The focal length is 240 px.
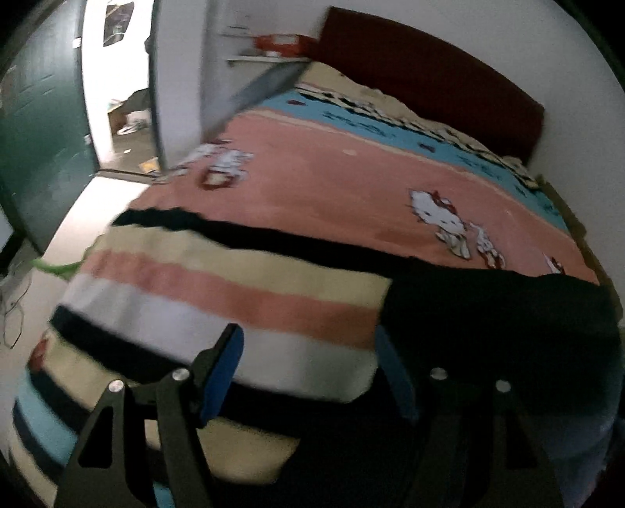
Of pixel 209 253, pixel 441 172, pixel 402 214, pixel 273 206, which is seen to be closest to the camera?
pixel 209 253

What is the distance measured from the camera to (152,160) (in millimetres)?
1245

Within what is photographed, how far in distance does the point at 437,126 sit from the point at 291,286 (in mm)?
1229

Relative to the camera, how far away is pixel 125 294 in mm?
192

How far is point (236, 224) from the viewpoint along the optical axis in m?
0.28

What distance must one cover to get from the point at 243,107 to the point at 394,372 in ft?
4.14

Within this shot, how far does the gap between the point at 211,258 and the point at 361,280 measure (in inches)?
6.25

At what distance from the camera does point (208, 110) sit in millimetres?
802

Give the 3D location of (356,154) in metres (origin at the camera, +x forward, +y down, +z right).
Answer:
(0.502, -0.248, 0.107)

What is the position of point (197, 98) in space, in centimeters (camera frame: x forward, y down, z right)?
(70.7, -65.1, -44.0)

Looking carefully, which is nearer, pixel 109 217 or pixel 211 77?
pixel 211 77

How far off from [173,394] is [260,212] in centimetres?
26.4

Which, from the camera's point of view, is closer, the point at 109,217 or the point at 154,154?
the point at 109,217

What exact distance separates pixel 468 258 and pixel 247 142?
496 millimetres

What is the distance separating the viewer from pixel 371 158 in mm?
510

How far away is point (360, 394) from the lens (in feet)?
0.57

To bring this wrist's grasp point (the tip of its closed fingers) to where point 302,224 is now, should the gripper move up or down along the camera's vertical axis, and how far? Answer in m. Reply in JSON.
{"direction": "up", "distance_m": 0.083}

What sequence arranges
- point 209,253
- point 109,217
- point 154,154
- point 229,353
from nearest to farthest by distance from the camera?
point 229,353 → point 209,253 → point 109,217 → point 154,154

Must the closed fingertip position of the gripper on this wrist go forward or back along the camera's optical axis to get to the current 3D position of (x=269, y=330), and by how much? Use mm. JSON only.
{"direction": "forward", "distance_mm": 72}

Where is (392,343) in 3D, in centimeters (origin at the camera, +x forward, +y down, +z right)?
(10.0, 3.6, 3.8)

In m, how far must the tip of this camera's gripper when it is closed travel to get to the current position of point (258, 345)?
0.08

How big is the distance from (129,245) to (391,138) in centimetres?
77.2

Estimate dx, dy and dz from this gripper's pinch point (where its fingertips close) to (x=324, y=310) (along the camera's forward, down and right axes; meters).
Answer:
(0.091, 0.010, 0.014)

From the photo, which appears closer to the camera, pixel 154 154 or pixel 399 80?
pixel 399 80

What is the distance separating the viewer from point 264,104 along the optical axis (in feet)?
2.32

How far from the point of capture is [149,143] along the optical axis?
1.40 metres

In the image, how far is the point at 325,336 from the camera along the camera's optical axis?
8.13 inches
